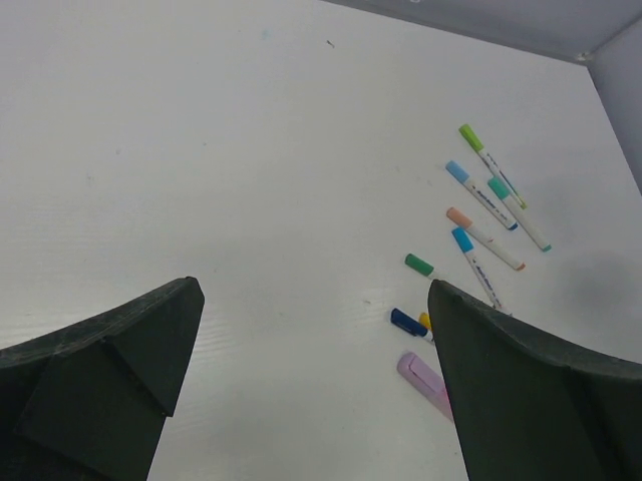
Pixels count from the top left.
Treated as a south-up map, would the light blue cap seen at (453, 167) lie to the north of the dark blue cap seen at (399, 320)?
no

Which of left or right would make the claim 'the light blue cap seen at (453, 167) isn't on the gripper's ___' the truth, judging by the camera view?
left

